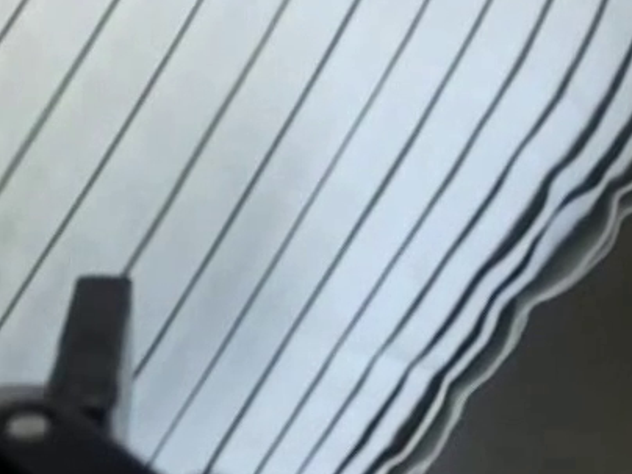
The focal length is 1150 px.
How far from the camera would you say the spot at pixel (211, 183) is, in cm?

roughly 23.1 cm

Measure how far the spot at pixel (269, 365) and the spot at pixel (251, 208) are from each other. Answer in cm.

roughly 3.5 cm

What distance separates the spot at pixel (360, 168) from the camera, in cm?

roughly 24.3 cm

